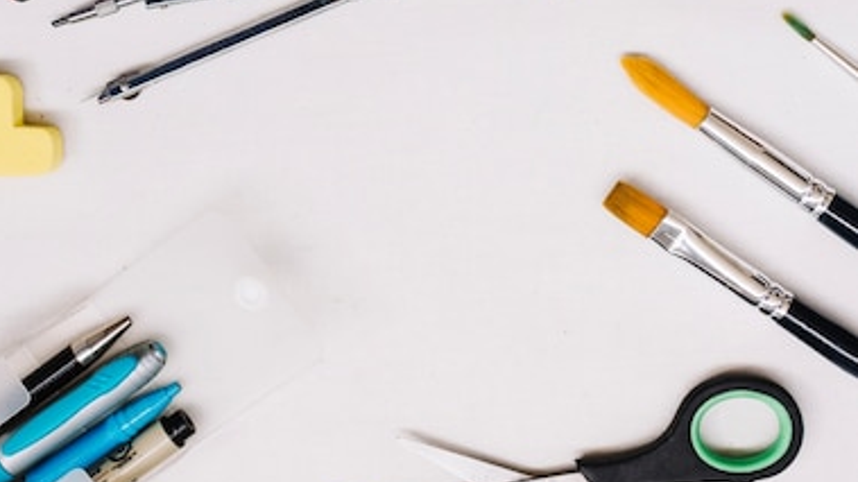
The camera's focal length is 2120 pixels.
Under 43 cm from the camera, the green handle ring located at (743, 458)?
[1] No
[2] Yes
1
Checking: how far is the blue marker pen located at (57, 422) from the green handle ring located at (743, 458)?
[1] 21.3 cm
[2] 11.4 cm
1
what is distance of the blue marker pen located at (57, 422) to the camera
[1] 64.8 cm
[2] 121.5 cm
1
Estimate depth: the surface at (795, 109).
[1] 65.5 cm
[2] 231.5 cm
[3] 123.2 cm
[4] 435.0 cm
1
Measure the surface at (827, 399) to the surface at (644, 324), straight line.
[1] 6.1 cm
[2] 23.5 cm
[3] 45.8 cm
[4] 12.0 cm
1
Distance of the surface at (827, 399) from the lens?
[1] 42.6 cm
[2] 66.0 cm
2
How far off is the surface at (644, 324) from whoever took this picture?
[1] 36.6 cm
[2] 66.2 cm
2
